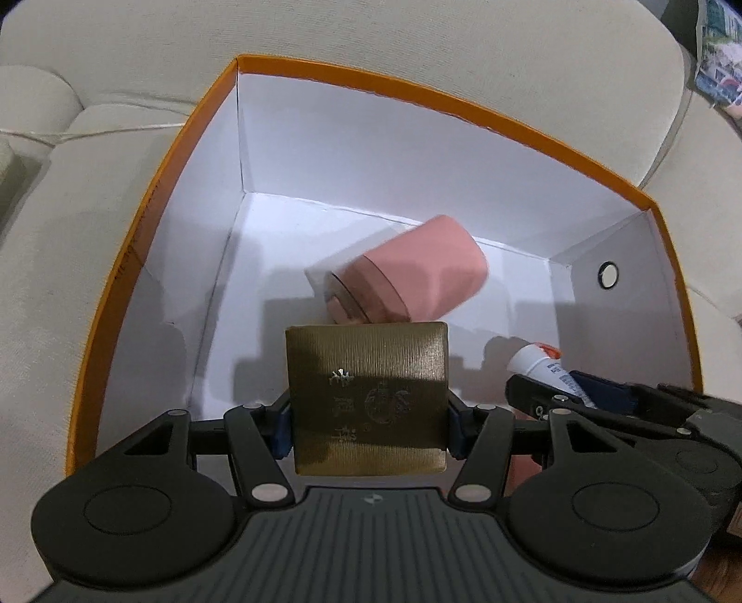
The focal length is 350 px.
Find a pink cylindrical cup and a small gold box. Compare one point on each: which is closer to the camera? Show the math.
Pink cylindrical cup: pixel (413, 279), depth ~ 21.0 cm
Small gold box: pixel (367, 394), depth ~ 12.8 cm
Depths: 12.8 < 21.0
Closer to the camera: small gold box
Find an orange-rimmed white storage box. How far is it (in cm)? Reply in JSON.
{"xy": [153, 195], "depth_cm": 11.1}
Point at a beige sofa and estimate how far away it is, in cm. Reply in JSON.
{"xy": [418, 56], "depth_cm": 27.9}
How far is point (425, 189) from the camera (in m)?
0.259
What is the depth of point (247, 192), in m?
0.257
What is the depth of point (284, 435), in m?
0.114
